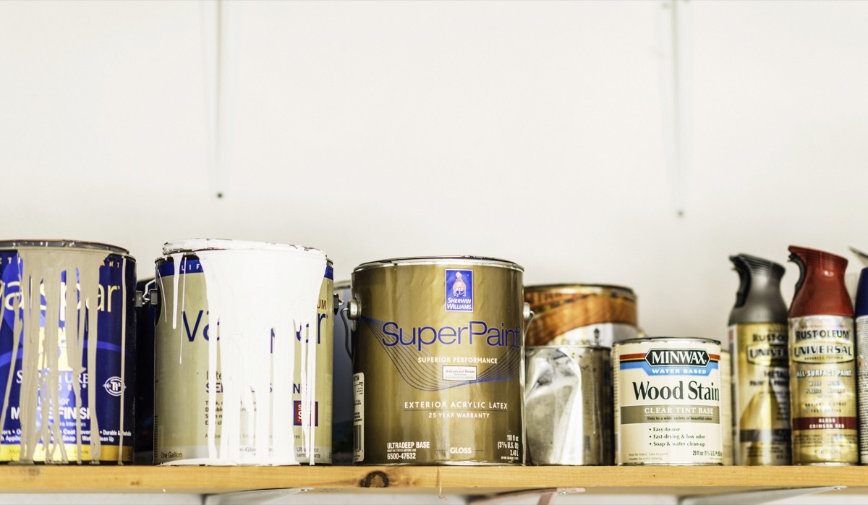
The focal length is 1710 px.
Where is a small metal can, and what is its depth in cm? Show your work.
Pixel: (667, 401)
Edge pixels: (665, 336), (669, 464)
Size in the image = sqrt((669 - 665)^2 + (464 - 336)^2) = 128 px
True size: about 12.5 cm
Depth = focal length * true size / size in the image = 1710 * 12.5 / 128 = 167.0 cm
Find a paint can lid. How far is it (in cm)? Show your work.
Pixel: (440, 261)
Edge pixels: (353, 270), (518, 265)
Size in the image = sqrt((518 - 353)^2 + (270 - 265)^2) = 165 px
True size: about 15.8 cm
Depth = focal length * true size / size in the image = 1710 * 15.8 / 165 = 163.7 cm
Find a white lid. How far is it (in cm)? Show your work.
Pixel: (233, 246)
Edge pixels: (163, 244), (325, 254)
Size in the image = sqrt((325 - 163)^2 + (254 - 244)^2) = 162 px
True size: about 15.0 cm
Depth = focal length * true size / size in the image = 1710 * 15.0 / 162 = 158.3 cm
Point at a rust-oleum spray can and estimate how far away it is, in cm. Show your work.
Pixel: (822, 362)
Edge pixels: (819, 251), (827, 464)
Size in the image = sqrt((827 - 819)^2 + (464 - 251)^2) = 213 px
True size: about 21.7 cm
Depth = focal length * true size / size in the image = 1710 * 21.7 / 213 = 174.2 cm
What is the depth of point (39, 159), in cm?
186.2
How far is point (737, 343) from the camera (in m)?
1.802
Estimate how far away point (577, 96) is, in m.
2.012
